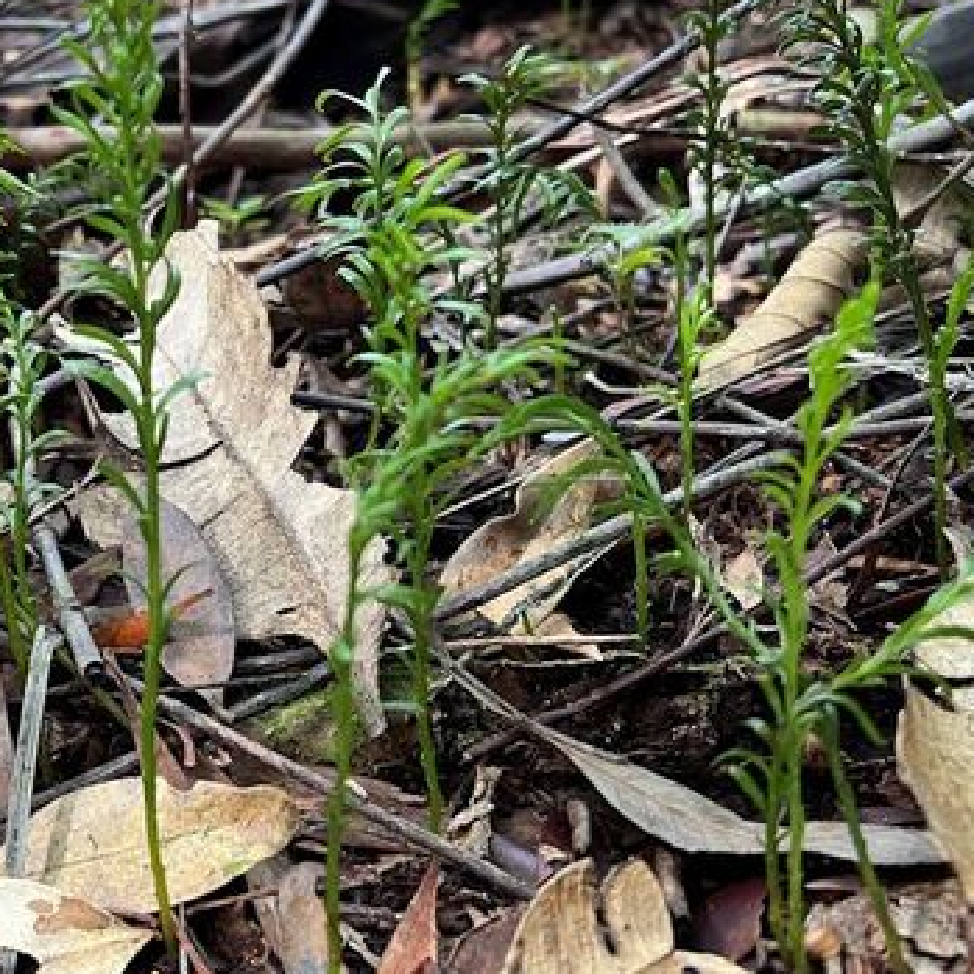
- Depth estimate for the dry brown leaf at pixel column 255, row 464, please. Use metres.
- about 0.590 m
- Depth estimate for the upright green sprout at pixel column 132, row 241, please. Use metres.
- about 0.438 m
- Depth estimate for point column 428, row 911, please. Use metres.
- about 0.471 m
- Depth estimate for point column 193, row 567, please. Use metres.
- about 0.572 m
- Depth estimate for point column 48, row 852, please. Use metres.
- about 0.500 m
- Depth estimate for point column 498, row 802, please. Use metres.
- about 0.503 m
